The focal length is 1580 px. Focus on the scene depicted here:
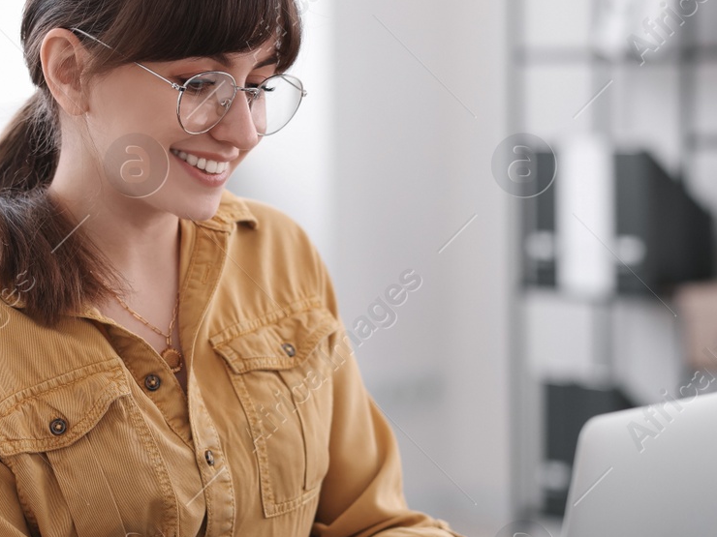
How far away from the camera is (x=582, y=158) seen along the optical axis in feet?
12.0

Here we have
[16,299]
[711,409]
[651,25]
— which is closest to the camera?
[711,409]

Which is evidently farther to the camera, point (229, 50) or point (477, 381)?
point (477, 381)

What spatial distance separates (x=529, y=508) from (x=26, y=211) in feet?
9.02

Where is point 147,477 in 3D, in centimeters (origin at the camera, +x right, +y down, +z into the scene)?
(-17, 17, 124)

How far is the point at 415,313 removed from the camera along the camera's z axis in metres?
4.24

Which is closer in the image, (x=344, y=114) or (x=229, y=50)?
(x=229, y=50)

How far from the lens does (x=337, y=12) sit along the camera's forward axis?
4.00 meters

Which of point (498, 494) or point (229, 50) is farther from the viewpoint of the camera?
point (498, 494)

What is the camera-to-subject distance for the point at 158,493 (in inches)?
49.1

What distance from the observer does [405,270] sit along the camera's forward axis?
420 cm

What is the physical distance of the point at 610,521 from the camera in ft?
2.78

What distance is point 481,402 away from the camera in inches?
169

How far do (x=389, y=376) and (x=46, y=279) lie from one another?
2.95m

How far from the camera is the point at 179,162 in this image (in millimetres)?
1287

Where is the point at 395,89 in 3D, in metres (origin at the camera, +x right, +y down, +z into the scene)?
(0.10, -0.46, 4.15)

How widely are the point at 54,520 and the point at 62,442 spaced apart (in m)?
0.06

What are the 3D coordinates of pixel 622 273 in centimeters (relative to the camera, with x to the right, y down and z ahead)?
(61, 1, 366)

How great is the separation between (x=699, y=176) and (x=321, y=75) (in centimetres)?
97

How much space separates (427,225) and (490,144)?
279 millimetres

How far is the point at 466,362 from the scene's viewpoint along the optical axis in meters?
4.30

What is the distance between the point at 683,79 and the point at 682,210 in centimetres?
33

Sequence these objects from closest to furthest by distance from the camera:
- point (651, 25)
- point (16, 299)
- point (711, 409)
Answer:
point (711, 409) → point (16, 299) → point (651, 25)
